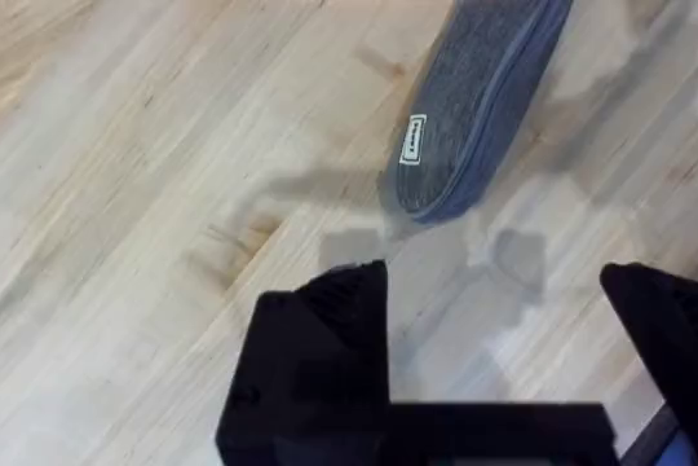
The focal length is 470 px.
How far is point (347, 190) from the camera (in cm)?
39.5
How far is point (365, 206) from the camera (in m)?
0.40
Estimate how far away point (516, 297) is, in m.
0.41
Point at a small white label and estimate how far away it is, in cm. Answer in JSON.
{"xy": [414, 140], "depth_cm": 34.7}
